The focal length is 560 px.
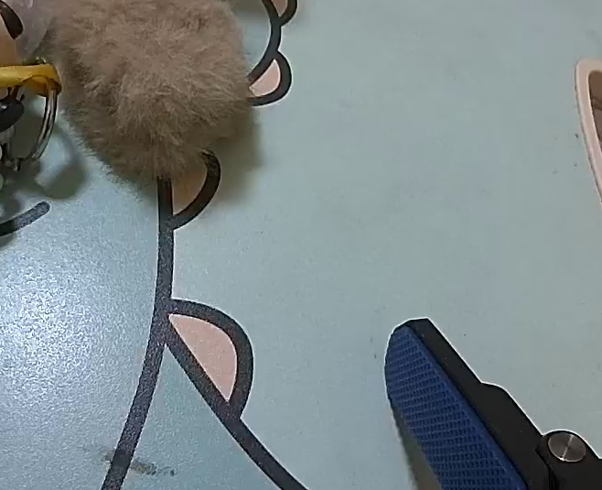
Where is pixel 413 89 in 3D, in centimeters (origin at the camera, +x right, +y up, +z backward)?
(3.7, 4.8, -17.4)

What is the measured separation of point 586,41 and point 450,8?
0.232 ft

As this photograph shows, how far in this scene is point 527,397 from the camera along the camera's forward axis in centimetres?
12.9

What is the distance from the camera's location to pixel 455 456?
0.092 metres

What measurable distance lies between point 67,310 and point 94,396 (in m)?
0.021

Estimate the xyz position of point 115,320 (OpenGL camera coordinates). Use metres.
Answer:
(-0.039, -0.017, -0.116)

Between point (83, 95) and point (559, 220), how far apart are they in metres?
0.139

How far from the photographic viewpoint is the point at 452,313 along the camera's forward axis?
136 mm

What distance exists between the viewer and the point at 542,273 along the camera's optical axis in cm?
14.8

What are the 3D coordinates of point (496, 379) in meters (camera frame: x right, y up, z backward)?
(0.049, -0.033, -0.129)

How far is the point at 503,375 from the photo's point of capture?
0.131m

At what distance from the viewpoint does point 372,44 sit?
18.1 cm

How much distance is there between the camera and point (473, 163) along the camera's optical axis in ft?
0.534

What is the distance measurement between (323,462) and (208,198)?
0.068 m

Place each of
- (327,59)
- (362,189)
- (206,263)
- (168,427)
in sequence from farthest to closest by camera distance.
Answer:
(327,59) → (362,189) → (206,263) → (168,427)

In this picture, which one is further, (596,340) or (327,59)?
(327,59)

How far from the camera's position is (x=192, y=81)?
0.118 meters

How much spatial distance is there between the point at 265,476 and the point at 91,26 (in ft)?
0.352

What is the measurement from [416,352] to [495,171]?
77 mm

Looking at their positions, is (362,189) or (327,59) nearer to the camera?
(362,189)

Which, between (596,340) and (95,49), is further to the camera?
(596,340)

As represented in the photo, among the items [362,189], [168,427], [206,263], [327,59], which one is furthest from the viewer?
[327,59]

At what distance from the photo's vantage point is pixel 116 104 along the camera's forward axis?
0.116 metres
